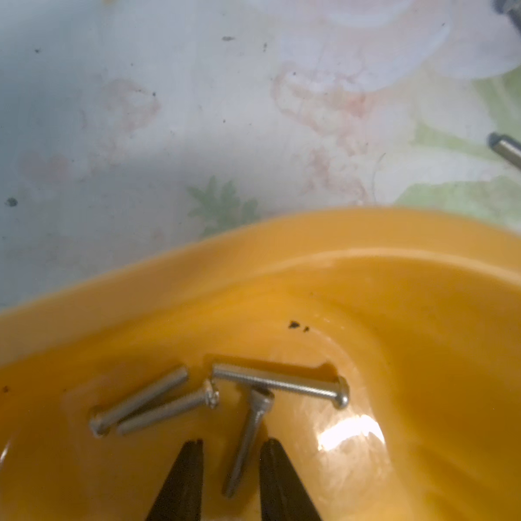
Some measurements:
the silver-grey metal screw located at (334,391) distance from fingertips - 0.037 m
